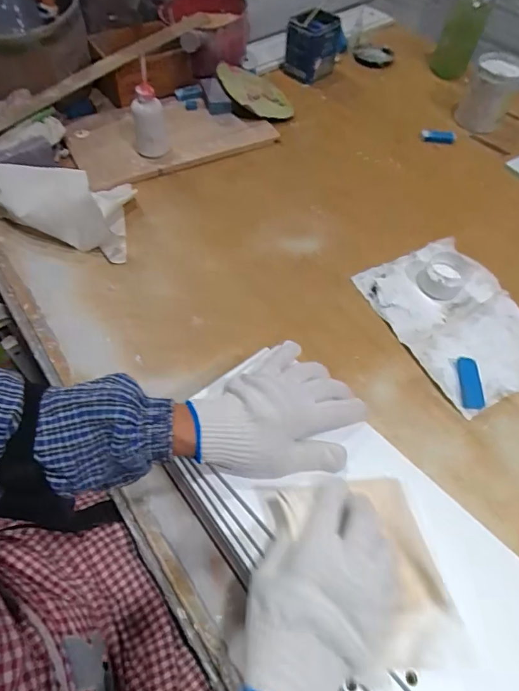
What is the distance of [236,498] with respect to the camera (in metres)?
0.40

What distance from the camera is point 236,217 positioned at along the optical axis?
30.99 inches

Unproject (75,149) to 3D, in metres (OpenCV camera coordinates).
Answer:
(-0.370, -0.394, 0.875)

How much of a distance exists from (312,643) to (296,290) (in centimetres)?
49.1

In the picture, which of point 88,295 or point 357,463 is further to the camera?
point 88,295

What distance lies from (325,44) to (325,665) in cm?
115.6

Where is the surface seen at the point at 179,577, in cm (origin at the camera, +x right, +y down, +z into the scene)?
(-8.3, 24.0, 45.6)

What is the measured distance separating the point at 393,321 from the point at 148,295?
37.5 centimetres

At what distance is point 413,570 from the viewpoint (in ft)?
1.17

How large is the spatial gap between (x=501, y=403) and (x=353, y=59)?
0.95 m

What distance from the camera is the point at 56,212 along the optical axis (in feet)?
2.29

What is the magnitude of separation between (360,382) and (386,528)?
24.4 cm

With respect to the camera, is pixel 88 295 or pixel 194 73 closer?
pixel 88 295

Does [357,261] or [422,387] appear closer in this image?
[422,387]

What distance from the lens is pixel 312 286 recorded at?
701 mm

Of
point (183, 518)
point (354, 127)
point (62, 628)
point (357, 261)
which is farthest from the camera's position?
point (354, 127)

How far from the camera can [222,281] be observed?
68.7 centimetres

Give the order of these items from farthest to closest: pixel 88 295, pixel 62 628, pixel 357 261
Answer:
pixel 357 261 > pixel 88 295 > pixel 62 628

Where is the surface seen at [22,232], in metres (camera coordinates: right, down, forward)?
(-0.403, -0.193, 0.739)

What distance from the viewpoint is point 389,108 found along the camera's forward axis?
3.221 feet

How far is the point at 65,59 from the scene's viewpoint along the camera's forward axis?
0.87 meters

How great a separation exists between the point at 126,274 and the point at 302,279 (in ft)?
0.92

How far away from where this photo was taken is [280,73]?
1.08 meters
